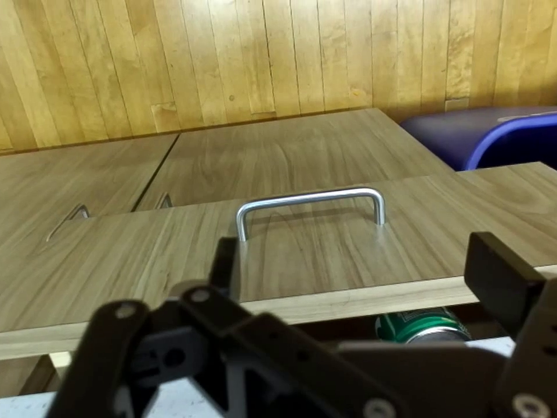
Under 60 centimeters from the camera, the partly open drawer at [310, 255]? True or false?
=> true
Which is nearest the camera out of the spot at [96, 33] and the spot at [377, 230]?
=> spot at [377, 230]
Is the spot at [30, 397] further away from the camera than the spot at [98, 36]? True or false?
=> false
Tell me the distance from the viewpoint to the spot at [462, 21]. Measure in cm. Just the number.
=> 95.6
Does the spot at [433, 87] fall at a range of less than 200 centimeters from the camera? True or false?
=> true
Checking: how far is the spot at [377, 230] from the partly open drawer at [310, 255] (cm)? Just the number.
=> 6.1
